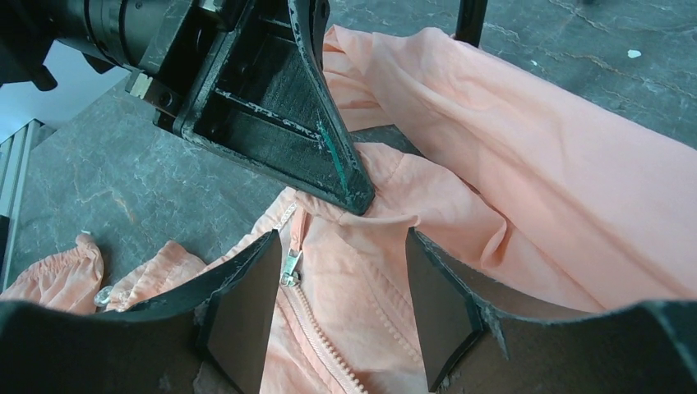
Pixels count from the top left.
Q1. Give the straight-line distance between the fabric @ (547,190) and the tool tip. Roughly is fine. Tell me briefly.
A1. The fingertips are 0.09 metres from the fabric @ (547,190).

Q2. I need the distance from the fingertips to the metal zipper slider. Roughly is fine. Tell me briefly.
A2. My estimate: 0.10 metres.

